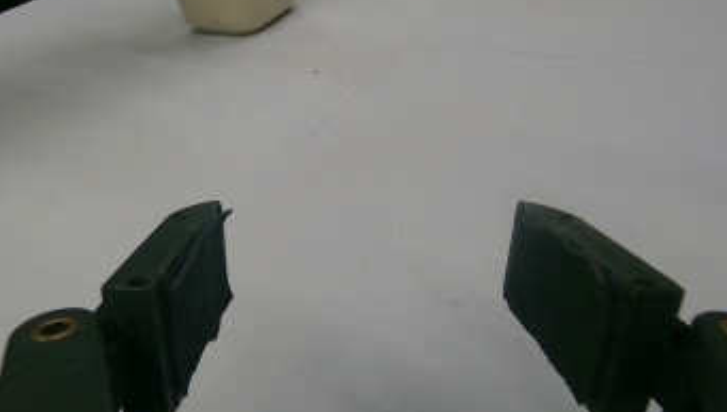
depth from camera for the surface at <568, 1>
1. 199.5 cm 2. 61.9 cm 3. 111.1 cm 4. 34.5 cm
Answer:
4
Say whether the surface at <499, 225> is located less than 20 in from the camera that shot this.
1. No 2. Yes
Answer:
2
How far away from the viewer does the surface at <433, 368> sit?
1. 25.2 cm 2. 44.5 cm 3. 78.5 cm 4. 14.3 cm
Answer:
4
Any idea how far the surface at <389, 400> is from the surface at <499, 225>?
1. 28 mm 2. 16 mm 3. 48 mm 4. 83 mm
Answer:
4
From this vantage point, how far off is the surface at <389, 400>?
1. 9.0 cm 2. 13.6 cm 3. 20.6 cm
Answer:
2
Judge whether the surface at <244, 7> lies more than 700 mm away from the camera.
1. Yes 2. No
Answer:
2
